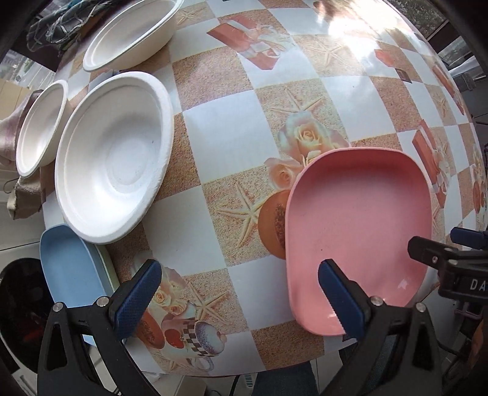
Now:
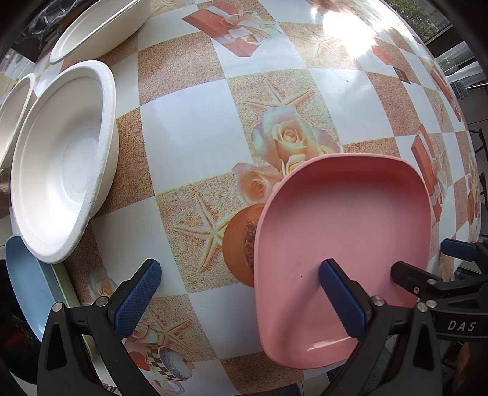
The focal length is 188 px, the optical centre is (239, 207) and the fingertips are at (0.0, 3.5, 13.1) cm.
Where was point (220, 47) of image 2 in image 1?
[246, 60]
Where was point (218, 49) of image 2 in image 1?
[244, 62]
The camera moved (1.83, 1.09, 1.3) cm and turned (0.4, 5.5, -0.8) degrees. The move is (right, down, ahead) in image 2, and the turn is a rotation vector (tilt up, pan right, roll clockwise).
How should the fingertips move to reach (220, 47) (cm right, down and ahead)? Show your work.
Match in image 1: (246, 60)
Lens distortion: too large to triangulate
Depth by eye ≈ 11.1 cm
Right of the camera ≈ -1.5 cm
Down from the camera ≈ -13.2 cm
Offset = (right, down, depth) − fingertips = (-1.5, -13.2, 11.1) − (0.0, 3.5, 13.1) = (-1.5, -16.7, -2.0) cm
Is that point where the fingertips would close? no
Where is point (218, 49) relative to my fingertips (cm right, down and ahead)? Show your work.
Match in image 1: (244, 62)
Lens distortion: too large to triangulate
Depth by eye ≈ 11.1 cm
Right of the camera ≈ -1.7 cm
Down from the camera ≈ -12.9 cm
Offset = (right, down, depth) − fingertips = (-1.7, -12.9, 11.1) − (0.0, 3.5, 13.1) = (-1.7, -16.4, -2.0) cm
Is that point where the fingertips would close? no
